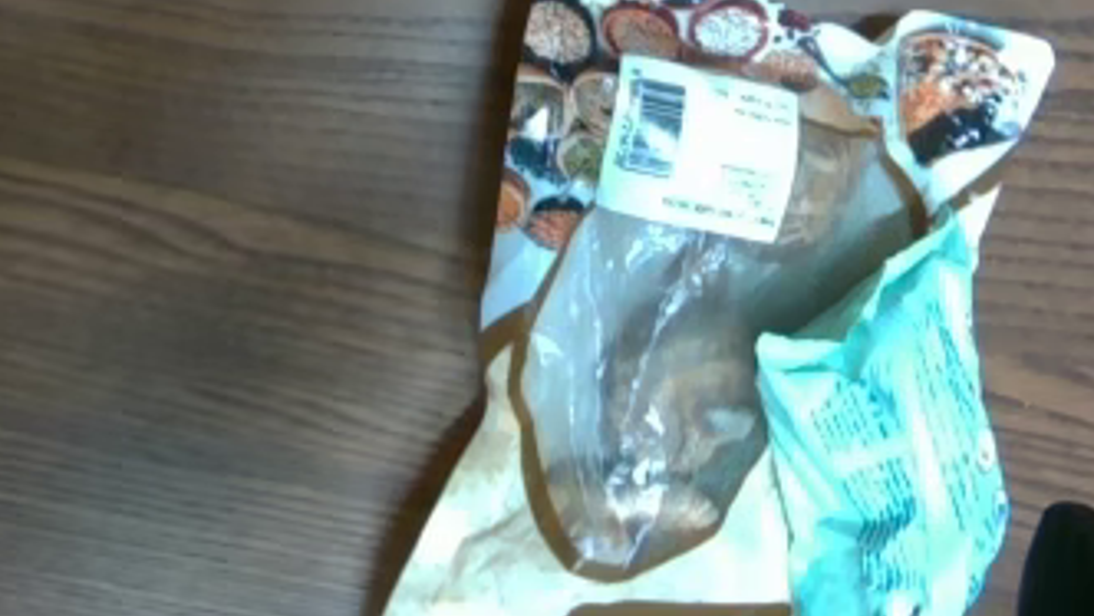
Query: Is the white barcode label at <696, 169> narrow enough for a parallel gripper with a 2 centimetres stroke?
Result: No
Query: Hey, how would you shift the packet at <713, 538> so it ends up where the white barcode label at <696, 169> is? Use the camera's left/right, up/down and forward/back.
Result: Left 0.9 centimetres / up 10.1 centimetres / back 1.8 centimetres
